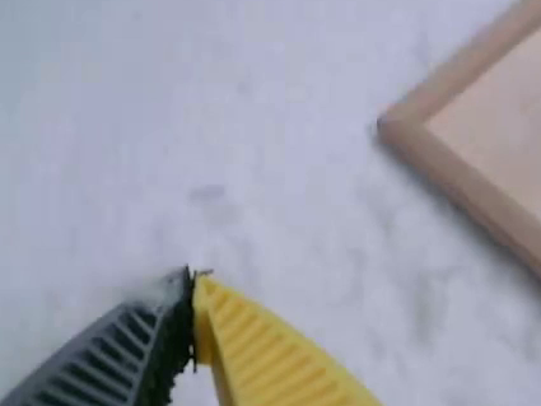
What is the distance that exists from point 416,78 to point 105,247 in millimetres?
137

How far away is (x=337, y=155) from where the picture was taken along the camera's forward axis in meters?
0.216

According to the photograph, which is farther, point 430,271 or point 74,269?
point 74,269

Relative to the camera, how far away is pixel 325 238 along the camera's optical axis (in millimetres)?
202

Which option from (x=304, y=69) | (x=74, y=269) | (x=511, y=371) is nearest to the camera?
(x=511, y=371)

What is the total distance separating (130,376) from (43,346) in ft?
0.426

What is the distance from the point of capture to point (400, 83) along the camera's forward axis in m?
0.225

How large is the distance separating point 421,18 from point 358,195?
0.275 ft

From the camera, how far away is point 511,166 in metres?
0.199

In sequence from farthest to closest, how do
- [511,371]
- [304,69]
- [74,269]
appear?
1. [304,69]
2. [74,269]
3. [511,371]

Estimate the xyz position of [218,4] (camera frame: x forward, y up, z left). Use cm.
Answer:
(27.2, 9.5, 2.5)

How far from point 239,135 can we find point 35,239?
0.095m

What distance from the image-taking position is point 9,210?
24.2cm

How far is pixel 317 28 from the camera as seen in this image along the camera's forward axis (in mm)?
249

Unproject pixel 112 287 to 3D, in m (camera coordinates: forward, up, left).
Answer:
(0.212, -0.031, 0.059)

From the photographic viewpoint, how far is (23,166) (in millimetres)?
253

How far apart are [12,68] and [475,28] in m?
0.221

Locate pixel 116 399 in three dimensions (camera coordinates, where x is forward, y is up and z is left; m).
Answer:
(0.090, -0.031, 0.024)

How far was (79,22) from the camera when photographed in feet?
0.960

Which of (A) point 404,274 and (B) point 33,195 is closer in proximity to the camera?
(A) point 404,274

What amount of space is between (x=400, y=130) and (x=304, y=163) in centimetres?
3.7

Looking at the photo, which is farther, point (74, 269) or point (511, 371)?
point (74, 269)

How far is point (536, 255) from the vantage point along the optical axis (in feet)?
0.602
